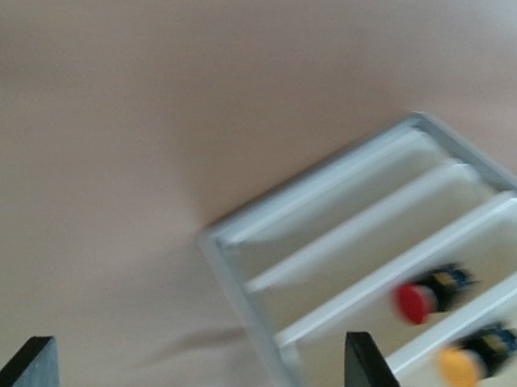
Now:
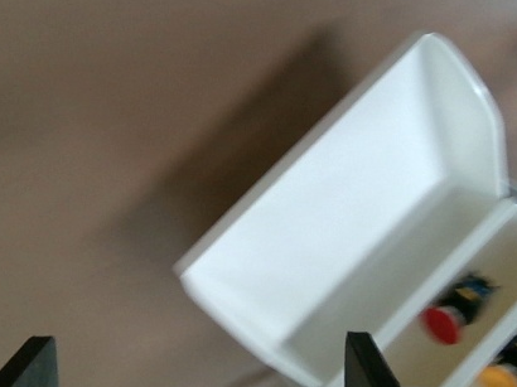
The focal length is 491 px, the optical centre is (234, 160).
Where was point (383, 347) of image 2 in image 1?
[348, 309]
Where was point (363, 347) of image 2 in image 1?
on the gripper
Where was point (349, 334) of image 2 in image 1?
on the gripper
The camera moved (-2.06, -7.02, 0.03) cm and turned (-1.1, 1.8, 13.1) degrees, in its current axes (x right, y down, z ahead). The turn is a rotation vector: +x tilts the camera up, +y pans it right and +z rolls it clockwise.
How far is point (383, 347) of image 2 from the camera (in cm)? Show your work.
Same point in image 1: (348, 309)
Lens distortion: small
With the camera's turn undone = (348, 309) rotated by (1.1, -1.8, -13.1) degrees = (361, 270)
Disparity in y = 270 - 347 = -77 px
Pixels from centre = 270 - 160 = 110 px
Depth = (focal length * move down - pixels from centre * move ahead) / disparity = (491 * (-7.02) - 110 * 0.03) / (-77) = (-3446.82 - 3.3) / (-77) = -3450.12 / (-77) = 44.8 cm
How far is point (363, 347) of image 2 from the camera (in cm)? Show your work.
Same point in image 1: it moves with the camera, so can't triangulate
Estimated depth ~ 13.6 cm
